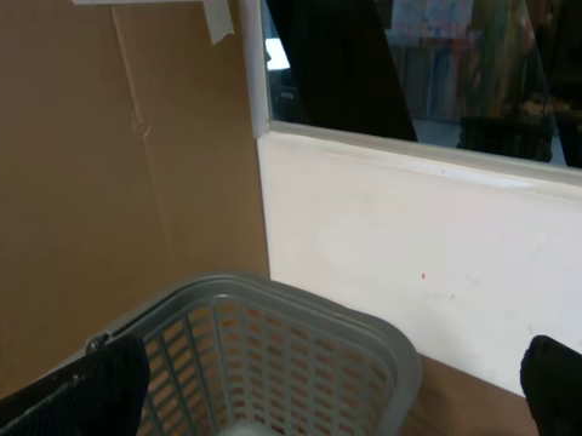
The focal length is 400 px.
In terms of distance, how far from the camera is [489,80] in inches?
20.25

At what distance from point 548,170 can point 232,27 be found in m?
0.53

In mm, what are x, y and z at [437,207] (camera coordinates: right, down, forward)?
(226, -16, 589)

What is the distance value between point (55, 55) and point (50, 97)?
48 mm

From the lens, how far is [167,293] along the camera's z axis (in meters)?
0.47

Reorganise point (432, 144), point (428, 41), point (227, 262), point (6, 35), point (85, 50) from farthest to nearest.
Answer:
point (227, 262), point (432, 144), point (428, 41), point (85, 50), point (6, 35)

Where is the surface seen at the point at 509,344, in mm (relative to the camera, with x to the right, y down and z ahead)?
(349, 202, 591)

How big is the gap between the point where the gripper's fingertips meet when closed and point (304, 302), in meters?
0.35

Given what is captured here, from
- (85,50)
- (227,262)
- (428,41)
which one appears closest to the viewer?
(85,50)

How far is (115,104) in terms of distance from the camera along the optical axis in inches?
21.16

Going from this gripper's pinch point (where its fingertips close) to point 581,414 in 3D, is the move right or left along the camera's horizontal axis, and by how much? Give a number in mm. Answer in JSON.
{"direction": "right", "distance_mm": 45}

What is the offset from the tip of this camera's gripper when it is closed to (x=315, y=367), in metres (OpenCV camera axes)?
(0.020, 0.139, 0.359)

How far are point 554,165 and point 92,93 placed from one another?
0.61m

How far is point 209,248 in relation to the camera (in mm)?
733

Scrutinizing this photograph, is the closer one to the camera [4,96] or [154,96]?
[4,96]

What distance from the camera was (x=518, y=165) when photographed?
522 millimetres

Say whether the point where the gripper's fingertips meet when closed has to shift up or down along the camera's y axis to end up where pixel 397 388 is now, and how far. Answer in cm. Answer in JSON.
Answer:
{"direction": "down", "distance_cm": 11.9}

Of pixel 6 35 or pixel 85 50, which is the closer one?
pixel 6 35

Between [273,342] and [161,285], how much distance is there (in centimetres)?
27.2

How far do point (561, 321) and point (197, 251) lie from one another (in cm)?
59.0

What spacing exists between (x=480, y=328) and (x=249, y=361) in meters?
0.38

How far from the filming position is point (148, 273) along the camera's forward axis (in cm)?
64.2

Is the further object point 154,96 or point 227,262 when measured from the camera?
point 227,262

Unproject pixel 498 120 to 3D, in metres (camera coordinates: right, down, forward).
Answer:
(0.293, -0.138, 0.526)

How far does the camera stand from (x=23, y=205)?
0.48m

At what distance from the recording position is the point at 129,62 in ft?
1.77

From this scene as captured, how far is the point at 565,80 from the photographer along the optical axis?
1.505 ft
